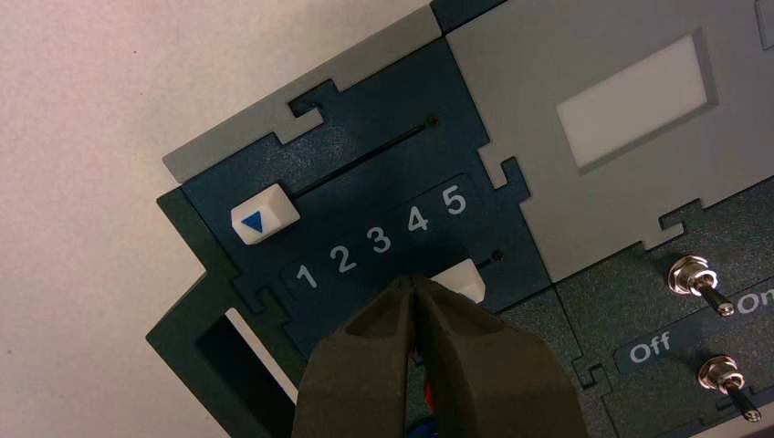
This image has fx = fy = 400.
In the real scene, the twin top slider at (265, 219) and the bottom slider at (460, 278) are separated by 2.7 inches, point to point.
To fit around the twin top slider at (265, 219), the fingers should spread 0.7 inches.
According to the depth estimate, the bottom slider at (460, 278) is 5.5 inches from the camera.
